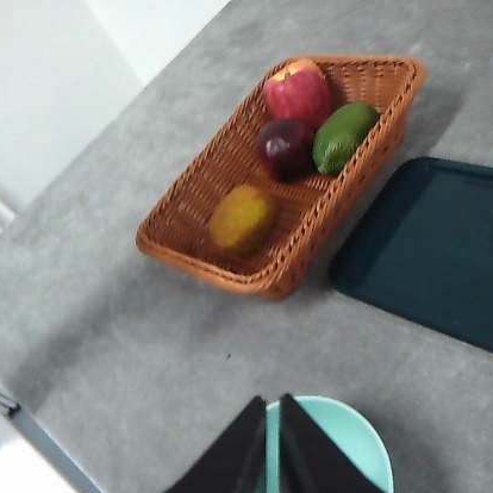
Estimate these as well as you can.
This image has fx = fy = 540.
* **the yellowish fruit at (243, 219) offset from gripper (L/R):** 2.5 cm left
* **the yellowish fruit at (243, 219) forward distance from tips along the gripper's pointing direction:** 38.1 cm
